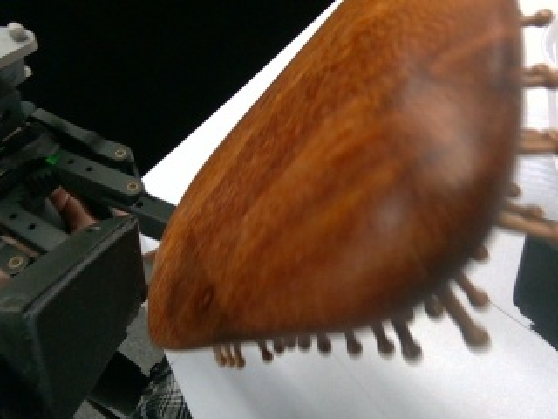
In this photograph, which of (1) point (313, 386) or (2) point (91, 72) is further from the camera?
(2) point (91, 72)

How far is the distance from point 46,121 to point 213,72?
3.666ft

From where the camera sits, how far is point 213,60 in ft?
3.96

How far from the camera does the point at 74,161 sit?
184 millimetres

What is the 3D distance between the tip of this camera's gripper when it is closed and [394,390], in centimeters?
16.1

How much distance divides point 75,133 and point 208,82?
1119 millimetres

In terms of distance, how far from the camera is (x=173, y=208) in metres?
0.17

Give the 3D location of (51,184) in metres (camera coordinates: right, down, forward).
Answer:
(-0.110, -0.012, 0.187)

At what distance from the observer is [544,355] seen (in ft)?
0.65

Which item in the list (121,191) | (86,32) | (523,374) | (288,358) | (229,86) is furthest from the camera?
(229,86)

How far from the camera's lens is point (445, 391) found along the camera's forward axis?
0.21m

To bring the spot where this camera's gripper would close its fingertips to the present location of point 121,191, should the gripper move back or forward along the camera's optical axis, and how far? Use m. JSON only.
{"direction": "forward", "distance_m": 0.065}

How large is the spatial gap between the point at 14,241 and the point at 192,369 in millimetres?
182

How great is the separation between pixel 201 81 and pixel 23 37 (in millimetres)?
1141

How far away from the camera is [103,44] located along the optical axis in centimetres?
102.6

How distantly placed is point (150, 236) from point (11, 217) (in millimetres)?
59

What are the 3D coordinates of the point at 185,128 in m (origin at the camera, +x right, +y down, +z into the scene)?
(-0.310, -0.271, 1.277)

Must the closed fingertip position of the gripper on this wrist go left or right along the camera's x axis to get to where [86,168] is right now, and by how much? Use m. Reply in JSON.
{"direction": "left", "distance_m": 0.104}

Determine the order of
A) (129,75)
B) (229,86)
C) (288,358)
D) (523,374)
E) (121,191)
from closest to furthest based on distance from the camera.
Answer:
(121,191) < (523,374) < (288,358) < (129,75) < (229,86)

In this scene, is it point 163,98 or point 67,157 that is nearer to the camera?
point 67,157

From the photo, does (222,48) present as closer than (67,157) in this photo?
No

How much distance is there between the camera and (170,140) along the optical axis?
1.27 metres

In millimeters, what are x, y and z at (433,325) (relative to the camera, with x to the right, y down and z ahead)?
(96, 72, 233)

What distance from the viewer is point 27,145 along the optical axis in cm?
18.0

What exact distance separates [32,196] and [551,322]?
0.21 m

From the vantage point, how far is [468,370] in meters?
0.21

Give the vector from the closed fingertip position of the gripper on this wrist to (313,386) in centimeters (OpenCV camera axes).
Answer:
(1.0, 11.1, 13.7)
